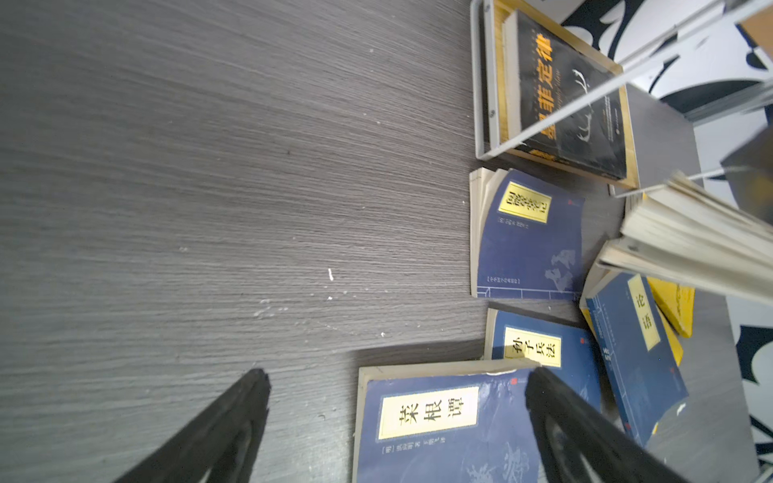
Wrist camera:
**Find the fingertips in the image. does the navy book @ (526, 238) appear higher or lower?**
Higher.

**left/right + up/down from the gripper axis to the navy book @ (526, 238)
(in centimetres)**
Right: 15.5 cm, down: 6.1 cm.

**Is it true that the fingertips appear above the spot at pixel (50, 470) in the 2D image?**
Yes.

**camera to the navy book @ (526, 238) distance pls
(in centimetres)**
~31.4 cm.

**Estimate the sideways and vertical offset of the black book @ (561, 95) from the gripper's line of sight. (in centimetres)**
Right: 19.9 cm, up: 7.8 cm.

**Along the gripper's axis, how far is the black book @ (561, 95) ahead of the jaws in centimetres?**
~28.9 cm.

